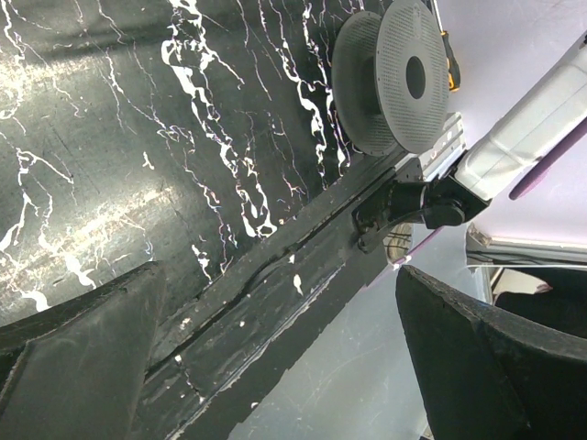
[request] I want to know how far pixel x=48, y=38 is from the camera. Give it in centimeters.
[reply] About 27.6 centimetres.
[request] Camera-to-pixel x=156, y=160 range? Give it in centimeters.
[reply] About 33.9 centimetres.
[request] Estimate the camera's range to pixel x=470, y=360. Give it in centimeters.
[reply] About 9.1 centimetres.
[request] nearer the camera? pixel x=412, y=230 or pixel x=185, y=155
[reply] Pixel x=185, y=155.
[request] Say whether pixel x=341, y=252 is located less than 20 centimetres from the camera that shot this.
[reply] No.
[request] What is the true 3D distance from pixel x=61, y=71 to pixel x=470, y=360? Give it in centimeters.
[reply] About 31.7 centimetres.
